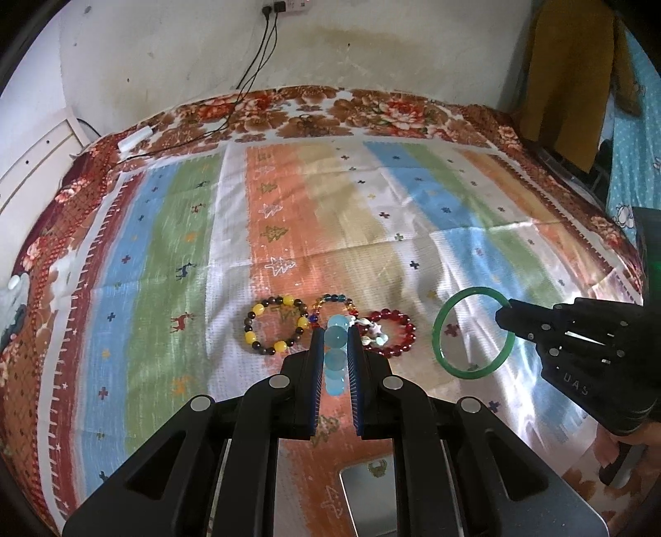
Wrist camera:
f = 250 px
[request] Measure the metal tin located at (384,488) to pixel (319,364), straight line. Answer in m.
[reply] ~0.202 metres
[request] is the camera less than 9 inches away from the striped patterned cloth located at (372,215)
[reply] No
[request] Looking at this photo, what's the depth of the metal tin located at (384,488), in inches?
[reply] ~7.0 inches
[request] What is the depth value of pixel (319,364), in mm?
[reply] ~90 millimetres
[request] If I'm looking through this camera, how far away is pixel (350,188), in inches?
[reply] ~19.0 inches
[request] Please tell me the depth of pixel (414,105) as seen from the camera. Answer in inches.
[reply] ~31.4 inches
